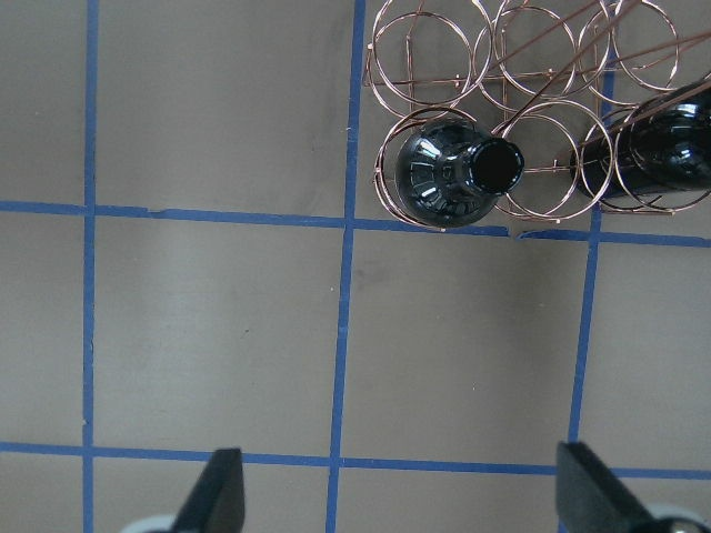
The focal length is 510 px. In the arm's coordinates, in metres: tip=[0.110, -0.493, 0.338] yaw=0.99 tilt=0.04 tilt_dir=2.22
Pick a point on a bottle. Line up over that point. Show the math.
Bottle: at (450, 189)
Where the gripper would land: (366, 308)
Error right in the image ≈ 0.046 m
Error up in the image ≈ 0.096 m
Image right, in the arm's axes = (cos(yaw), sin(yaw)) = (cos(0.99), sin(0.99)) = (0.549, 0.836)
Image up, in the arm's axes = (-sin(yaw), cos(yaw)) = (-0.836, 0.549)
Move = error right × image right + error up × image up = 0.046 × (0.549, 0.836) + 0.096 × (-0.836, 0.549) = (-0.055, 0.091) m
Target = tip + move = (0.110, -0.493) + (-0.055, 0.091) = (0.055, -0.402) m
Length of the move = √((-0.055)² + 0.091²) = 0.106 m
Lined up to begin with (within 0.02 m)? 0.106 ≥ 0.02, so no
